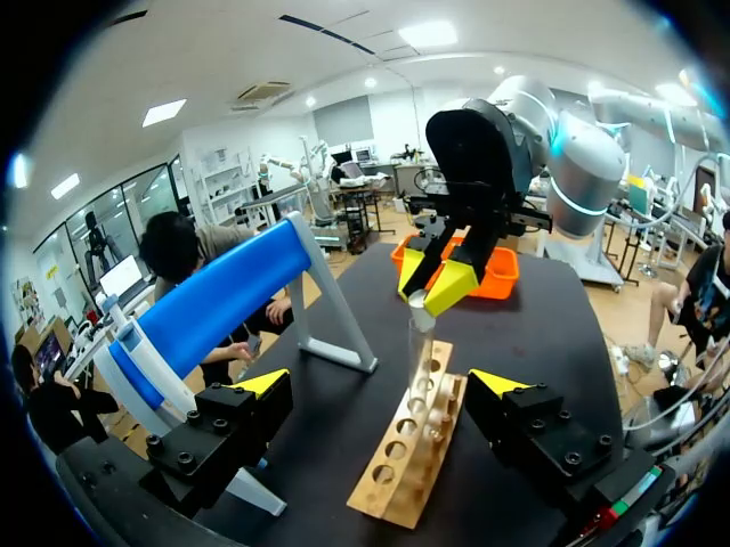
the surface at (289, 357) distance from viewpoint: 0.45 meters.
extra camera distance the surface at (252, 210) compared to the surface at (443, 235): 2.91 meters.
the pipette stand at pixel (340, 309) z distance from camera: 0.34 meters.
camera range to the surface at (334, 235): 2.65 meters.
